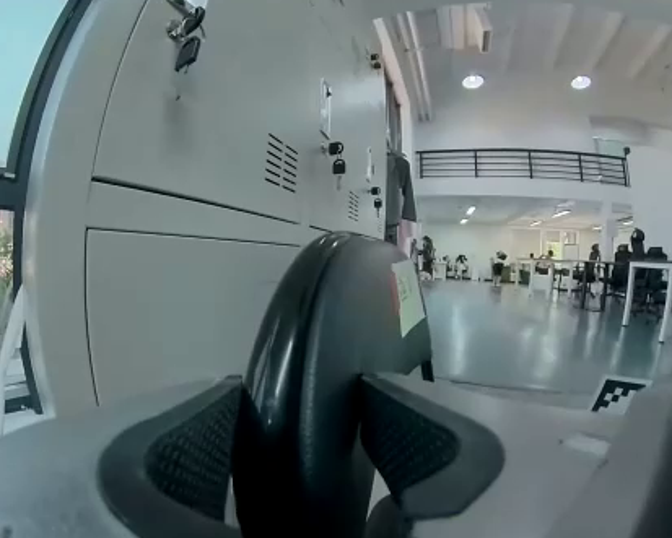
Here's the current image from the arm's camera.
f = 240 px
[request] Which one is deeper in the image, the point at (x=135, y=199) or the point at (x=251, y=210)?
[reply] The point at (x=251, y=210)
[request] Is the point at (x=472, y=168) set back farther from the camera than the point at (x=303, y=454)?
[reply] Yes
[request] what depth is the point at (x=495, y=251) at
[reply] 669.1 cm
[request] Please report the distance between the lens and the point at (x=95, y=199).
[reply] 10.0 cm
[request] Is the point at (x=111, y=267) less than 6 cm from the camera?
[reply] No
